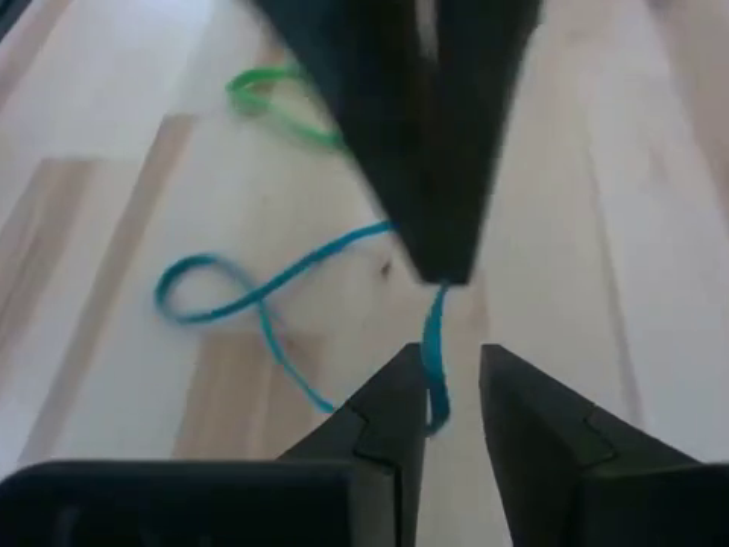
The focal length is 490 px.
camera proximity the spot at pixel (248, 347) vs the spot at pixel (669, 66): the spot at pixel (248, 347)
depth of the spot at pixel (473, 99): 0.073 m
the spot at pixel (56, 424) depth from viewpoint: 0.152 m
